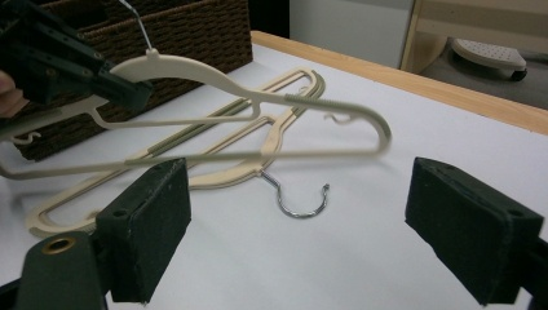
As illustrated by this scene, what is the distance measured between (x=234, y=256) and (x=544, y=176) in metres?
0.307

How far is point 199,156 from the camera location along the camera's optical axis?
32.9 cm

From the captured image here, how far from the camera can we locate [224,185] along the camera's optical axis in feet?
0.975

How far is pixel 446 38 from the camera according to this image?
166.8cm

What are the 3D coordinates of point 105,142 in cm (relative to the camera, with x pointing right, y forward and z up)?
(-22.4, 37.2, 1.7)

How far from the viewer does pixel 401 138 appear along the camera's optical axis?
0.330 m

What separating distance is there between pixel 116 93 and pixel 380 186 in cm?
25.4

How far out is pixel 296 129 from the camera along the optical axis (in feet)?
1.181

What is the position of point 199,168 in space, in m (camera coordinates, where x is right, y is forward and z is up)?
(-0.084, 0.322, -0.015)

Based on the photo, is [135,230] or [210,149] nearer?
[135,230]

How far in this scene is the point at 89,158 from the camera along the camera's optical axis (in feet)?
1.152

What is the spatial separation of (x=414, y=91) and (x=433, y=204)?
409 millimetres

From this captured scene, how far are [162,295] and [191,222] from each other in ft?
0.220

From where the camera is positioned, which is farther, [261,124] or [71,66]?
[261,124]

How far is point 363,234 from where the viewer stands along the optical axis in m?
0.243

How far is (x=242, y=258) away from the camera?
237 mm

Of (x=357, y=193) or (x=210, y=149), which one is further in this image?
(x=210, y=149)
